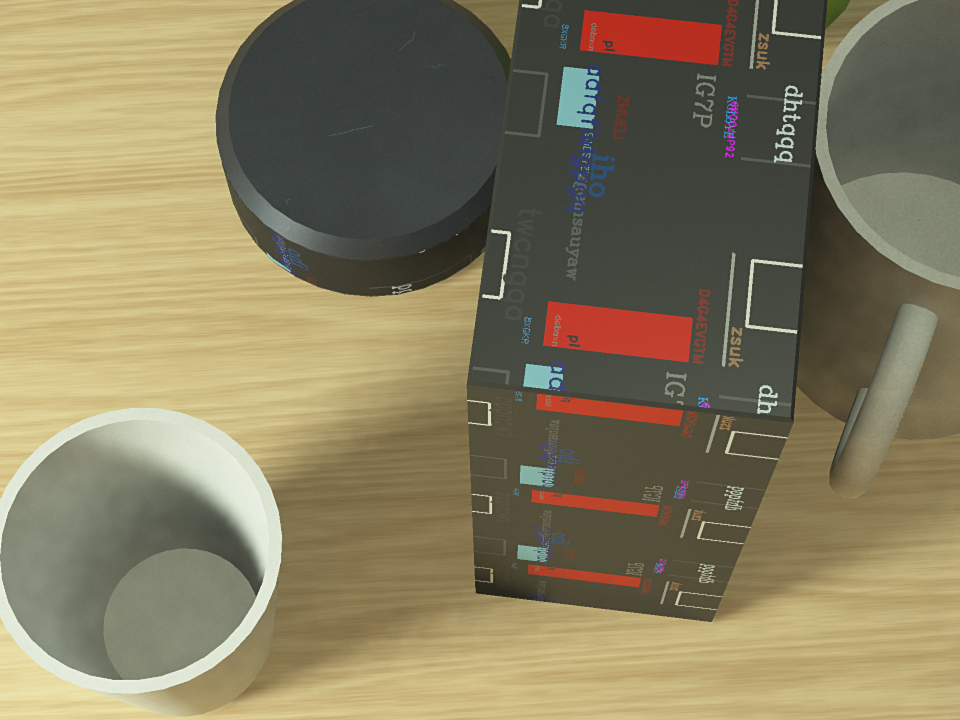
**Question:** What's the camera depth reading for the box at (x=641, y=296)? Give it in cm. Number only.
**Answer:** 41.8

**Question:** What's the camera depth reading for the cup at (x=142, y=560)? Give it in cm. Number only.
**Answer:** 57.1

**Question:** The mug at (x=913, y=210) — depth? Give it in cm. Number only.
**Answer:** 60.4

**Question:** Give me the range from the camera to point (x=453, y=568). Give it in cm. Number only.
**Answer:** 57.4

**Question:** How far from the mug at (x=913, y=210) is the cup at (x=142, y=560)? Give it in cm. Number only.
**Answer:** 23.6

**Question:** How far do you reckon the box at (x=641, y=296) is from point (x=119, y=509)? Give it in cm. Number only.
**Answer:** 18.1

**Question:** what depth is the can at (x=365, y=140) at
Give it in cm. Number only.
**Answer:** 57.9

